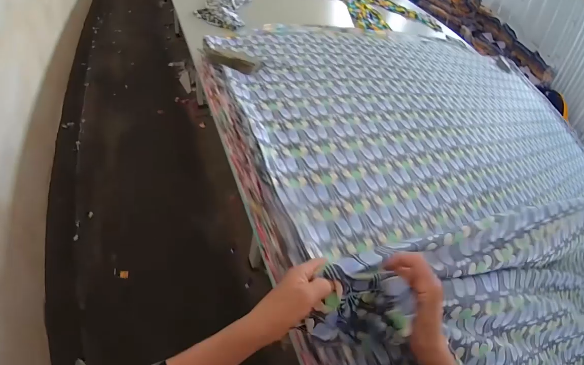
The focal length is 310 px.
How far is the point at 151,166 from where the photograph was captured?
5.450 feet

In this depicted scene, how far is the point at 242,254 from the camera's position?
142.1 cm

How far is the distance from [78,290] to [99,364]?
35.6 centimetres

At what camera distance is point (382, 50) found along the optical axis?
1089 mm

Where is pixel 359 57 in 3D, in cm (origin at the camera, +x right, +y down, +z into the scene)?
(24.6, -42.7, 100.1)

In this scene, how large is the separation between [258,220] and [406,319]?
400 mm

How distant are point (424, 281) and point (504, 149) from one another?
847 millimetres

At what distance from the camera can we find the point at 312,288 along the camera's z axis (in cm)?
33.3

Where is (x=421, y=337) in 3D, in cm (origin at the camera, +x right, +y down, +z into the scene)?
(15.2, 16.8, 29.8)

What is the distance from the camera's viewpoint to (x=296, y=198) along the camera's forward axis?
568mm

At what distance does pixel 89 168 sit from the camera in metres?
1.516

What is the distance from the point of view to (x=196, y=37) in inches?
44.37

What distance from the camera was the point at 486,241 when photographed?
44.8 centimetres

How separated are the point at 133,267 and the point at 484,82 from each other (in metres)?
1.860

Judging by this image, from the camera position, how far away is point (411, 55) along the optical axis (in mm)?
1125

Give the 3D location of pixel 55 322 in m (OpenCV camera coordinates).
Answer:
(-0.951, 0.582, 0.908)
